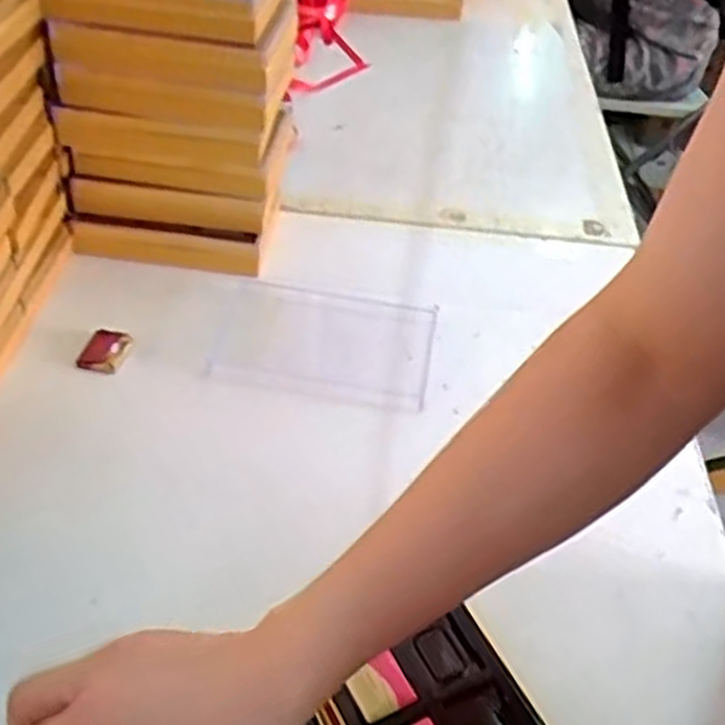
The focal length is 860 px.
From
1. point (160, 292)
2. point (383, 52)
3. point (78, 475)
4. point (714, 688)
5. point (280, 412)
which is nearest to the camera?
point (714, 688)

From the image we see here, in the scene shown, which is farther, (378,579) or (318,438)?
(318,438)

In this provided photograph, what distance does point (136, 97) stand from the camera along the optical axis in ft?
2.22

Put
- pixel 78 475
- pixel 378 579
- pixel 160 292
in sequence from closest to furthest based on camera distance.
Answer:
pixel 378 579 → pixel 78 475 → pixel 160 292

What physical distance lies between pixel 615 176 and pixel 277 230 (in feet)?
1.24

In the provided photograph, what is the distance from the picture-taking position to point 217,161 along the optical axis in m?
0.70

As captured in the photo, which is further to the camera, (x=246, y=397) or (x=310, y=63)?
(x=310, y=63)

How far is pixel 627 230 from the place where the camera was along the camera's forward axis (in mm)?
875

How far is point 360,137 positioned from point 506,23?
21.39 inches

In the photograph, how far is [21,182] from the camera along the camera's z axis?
646 millimetres

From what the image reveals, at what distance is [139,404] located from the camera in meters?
0.64

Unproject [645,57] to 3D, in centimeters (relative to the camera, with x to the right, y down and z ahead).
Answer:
(58.1, -62.6, 177.9)

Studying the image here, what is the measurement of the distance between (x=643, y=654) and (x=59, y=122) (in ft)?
1.91

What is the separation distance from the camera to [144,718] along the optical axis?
13.52 inches

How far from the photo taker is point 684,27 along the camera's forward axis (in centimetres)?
176.8

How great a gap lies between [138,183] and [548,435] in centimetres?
48.9

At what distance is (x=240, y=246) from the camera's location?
74.5cm

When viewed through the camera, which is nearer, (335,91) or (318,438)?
(318,438)

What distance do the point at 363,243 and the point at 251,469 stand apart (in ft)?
0.87

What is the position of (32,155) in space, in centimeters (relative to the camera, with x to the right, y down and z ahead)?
(-26.2, -16.4, 66.9)

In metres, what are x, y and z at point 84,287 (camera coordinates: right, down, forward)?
(-0.237, -0.064, 0.723)

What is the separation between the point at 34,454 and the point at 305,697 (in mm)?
325

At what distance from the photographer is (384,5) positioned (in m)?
1.21
